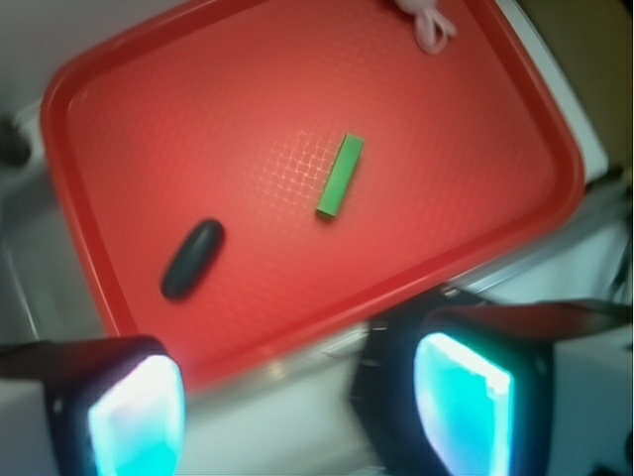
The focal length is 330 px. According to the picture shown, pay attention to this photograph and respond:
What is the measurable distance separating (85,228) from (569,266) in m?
0.398

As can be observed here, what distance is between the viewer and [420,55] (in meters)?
0.269

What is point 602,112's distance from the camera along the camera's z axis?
25.1 centimetres

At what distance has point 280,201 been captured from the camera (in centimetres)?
26.7

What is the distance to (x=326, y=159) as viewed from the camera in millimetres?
267

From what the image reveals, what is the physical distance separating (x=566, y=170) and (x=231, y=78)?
11.38 inches

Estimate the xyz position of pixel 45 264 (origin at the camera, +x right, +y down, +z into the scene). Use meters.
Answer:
(-0.230, 0.019, 0.279)

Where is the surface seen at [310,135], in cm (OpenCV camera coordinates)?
(0.8, -8.9, 26.9)

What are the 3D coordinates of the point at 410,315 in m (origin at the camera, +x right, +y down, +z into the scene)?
(0.081, 0.054, 0.240)

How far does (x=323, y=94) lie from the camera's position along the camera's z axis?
27.1 cm

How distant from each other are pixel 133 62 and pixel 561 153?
0.377 metres

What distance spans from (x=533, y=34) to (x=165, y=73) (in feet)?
1.092

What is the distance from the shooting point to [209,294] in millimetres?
265

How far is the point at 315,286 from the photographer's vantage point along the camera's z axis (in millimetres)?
260

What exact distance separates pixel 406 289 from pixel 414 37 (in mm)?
214

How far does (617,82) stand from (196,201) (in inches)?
14.22

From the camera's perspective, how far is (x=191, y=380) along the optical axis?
0.248m

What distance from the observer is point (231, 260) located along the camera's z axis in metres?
0.266
